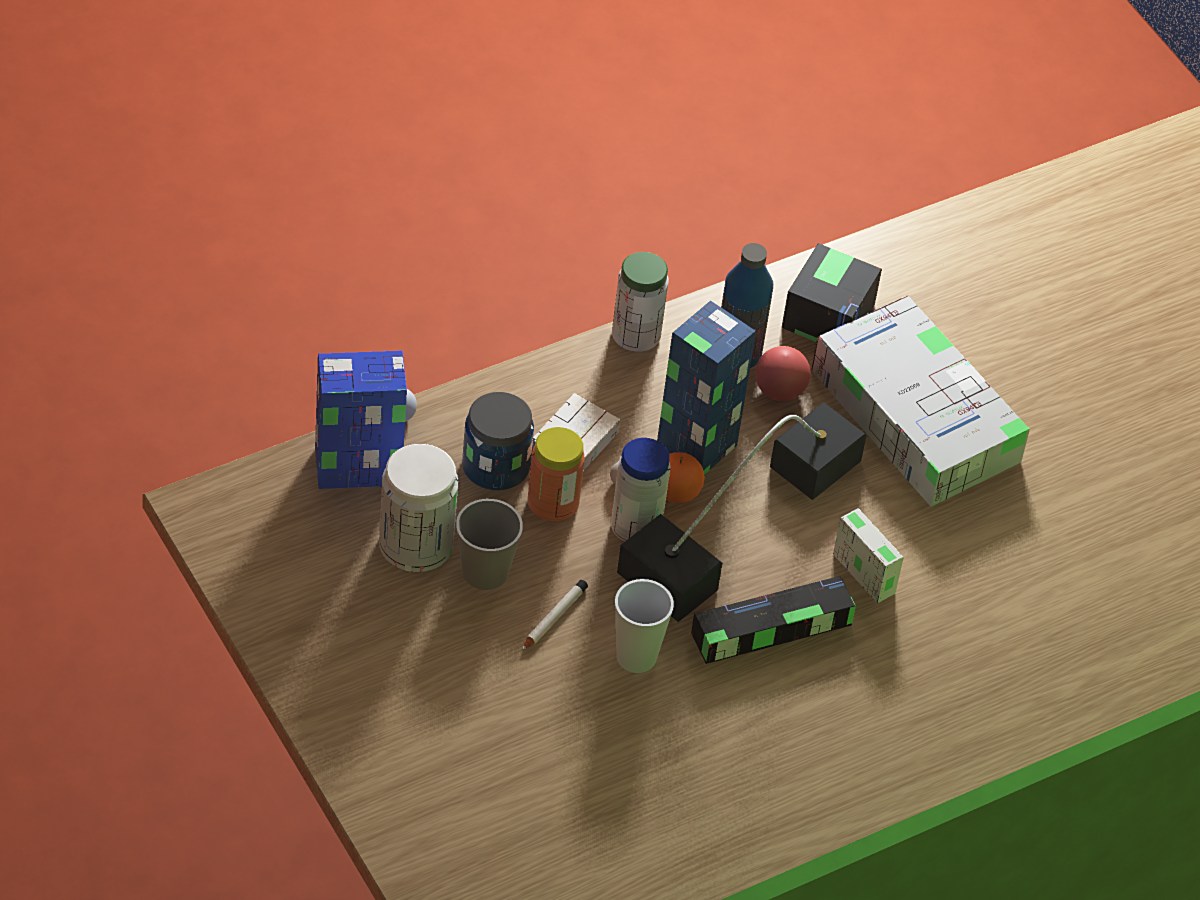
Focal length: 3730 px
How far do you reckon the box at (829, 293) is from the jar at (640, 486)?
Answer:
~43 centimeters
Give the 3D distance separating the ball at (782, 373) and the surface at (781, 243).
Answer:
approx 112 centimeters
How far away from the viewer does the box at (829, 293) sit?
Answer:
456 centimeters.
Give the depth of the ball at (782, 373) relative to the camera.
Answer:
Estimated at 448 centimeters.
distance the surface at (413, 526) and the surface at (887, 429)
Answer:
60 centimeters
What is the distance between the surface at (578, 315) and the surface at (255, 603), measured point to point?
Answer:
About 129 centimeters.
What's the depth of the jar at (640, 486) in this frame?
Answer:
Roughly 428 centimeters from the viewpoint.
